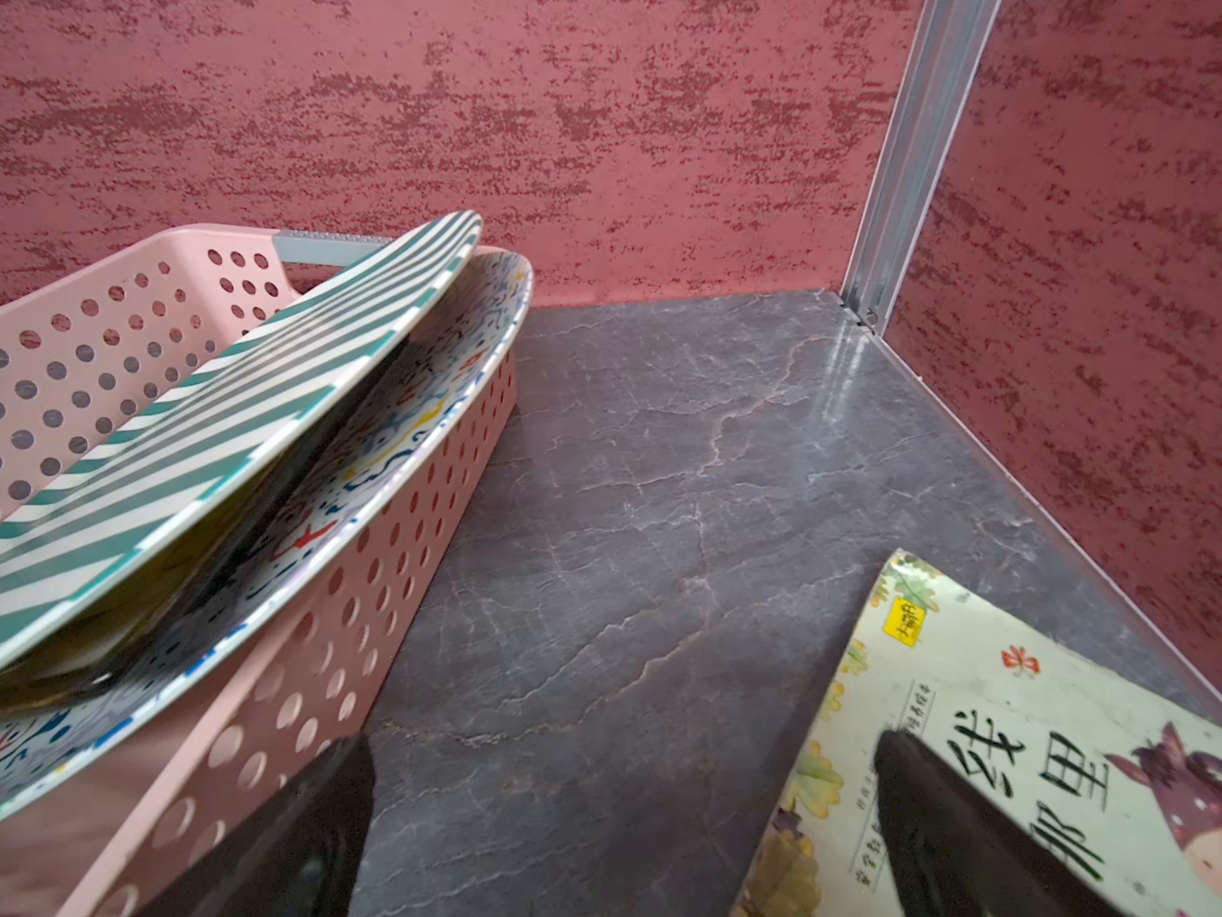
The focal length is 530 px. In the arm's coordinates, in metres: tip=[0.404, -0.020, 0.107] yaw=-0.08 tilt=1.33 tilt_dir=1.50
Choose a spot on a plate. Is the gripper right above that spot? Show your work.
Plate: at (379, 443)
Spot straight below the gripper: (623, 912)
Error right in the picture ~ -0.065 m
Error up in the picture ~ 0.073 m
Picture right, in the arm's axes = (cos(yaw), sin(yaw)) = (cos(-0.08), sin(-0.08)) = (0.997, -0.080)
Picture up, in the arm's axes = (-sin(yaw), cos(yaw)) = (0.080, 0.997)
Move = error right * picture right + error up * picture up = -0.065 * (0.997, -0.080) + 0.073 * (0.080, 0.997) = (-0.059, 0.078) m
Target = tip + move = (0.404, -0.020) + (-0.059, 0.078) = (0.345, 0.058) m
Length of the move = sqrt((-0.059)**2 + 0.078**2) = 0.098 m
Lined up (within 0.02 m)? 0.098 >= 0.02, so no
